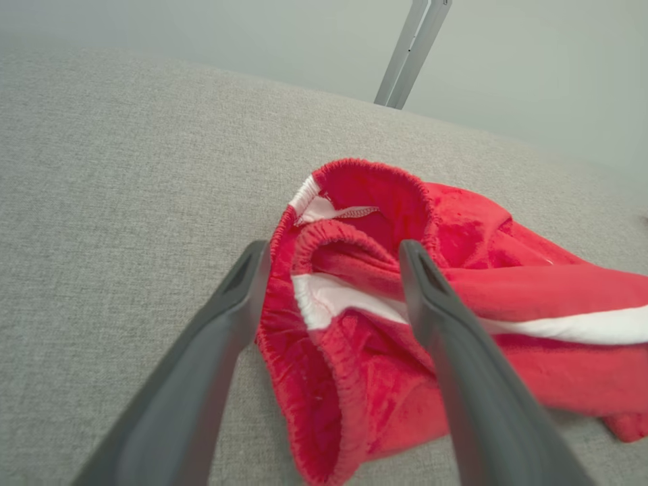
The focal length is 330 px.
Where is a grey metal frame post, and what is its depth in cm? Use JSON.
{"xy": [424, 25], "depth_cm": 65.7}
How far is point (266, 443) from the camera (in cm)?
13.3
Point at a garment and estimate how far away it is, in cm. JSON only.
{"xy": [619, 339], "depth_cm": 15.3}
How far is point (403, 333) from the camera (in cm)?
13.2
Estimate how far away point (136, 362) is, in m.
0.137
